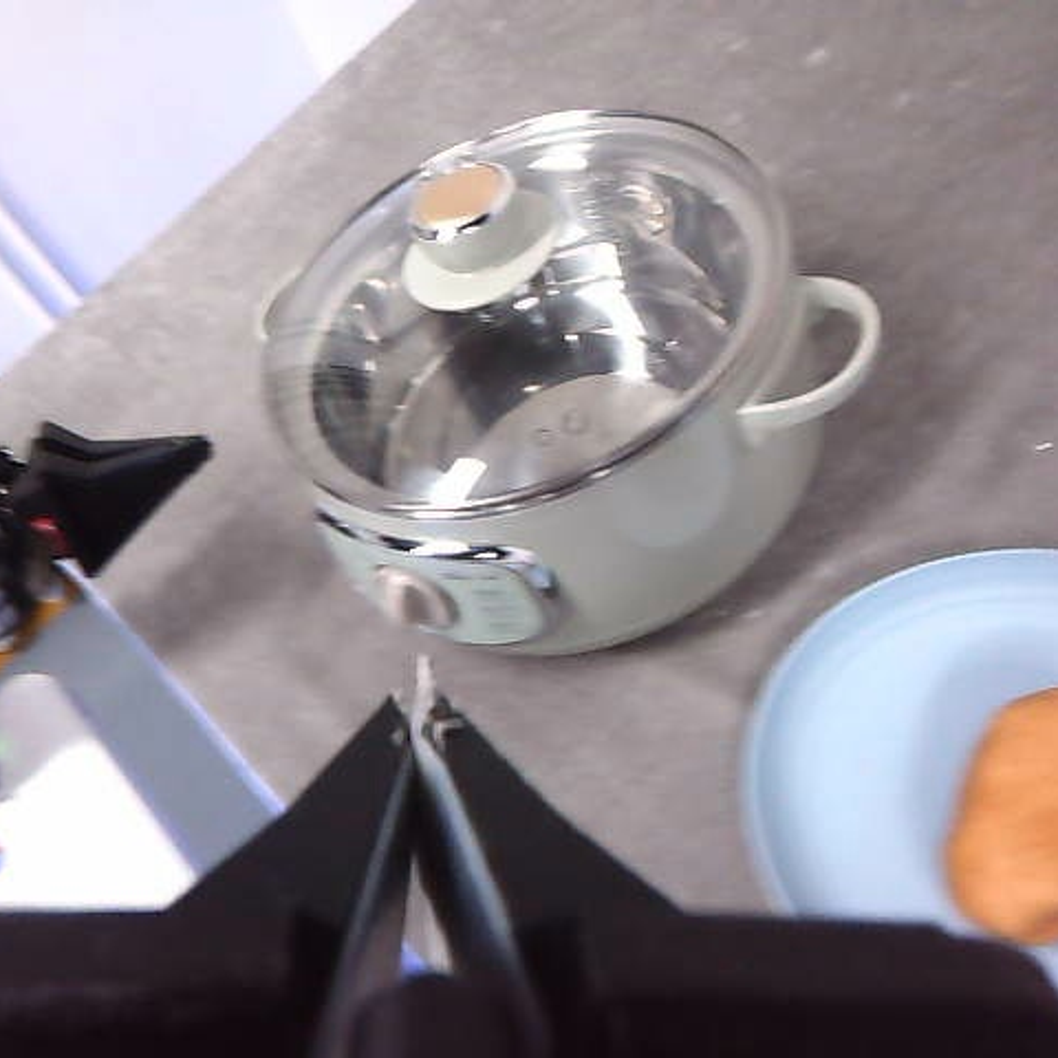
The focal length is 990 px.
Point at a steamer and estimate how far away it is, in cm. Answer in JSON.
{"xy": [578, 422], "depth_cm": 54.1}
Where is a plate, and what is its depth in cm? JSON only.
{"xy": [843, 730], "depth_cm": 41.0}
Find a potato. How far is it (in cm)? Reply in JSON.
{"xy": [1034, 814], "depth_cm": 32.2}
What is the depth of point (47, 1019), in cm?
5.3
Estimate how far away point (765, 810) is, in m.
0.392
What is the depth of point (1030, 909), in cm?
31.6
